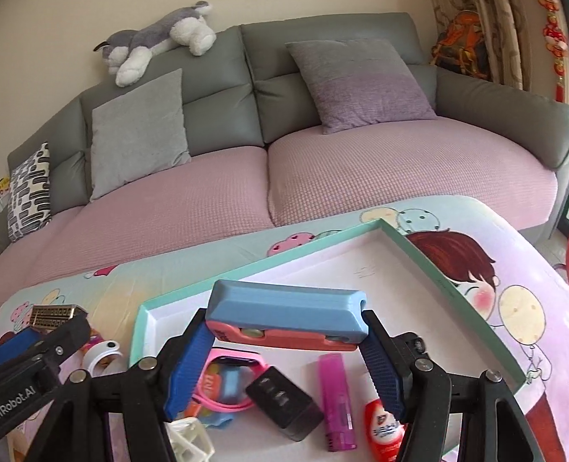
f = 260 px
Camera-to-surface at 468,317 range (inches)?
Approximately 6.5 inches.

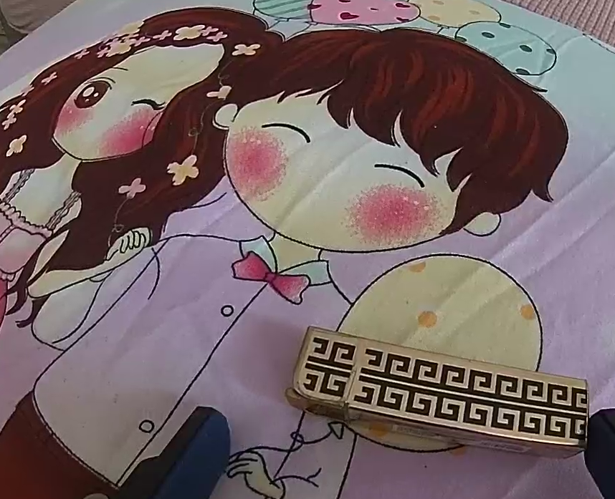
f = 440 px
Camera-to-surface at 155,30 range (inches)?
Approximately 8.9 inches.

